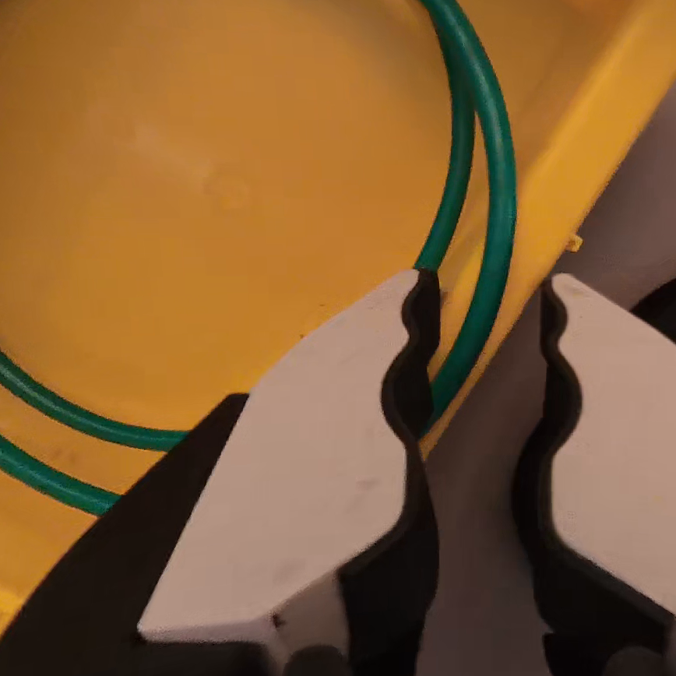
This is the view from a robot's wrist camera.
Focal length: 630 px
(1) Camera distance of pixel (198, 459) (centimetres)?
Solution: About 9.0 centimetres.
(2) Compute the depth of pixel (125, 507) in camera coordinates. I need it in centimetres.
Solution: 8.5 centimetres, roughly.
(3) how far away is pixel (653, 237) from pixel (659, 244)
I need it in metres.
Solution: I'd say 0.003 metres.
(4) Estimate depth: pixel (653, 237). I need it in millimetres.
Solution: Roughly 172 millimetres from the viewpoint.
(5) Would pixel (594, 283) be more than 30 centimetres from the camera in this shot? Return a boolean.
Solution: false
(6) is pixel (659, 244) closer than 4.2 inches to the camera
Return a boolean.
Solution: false
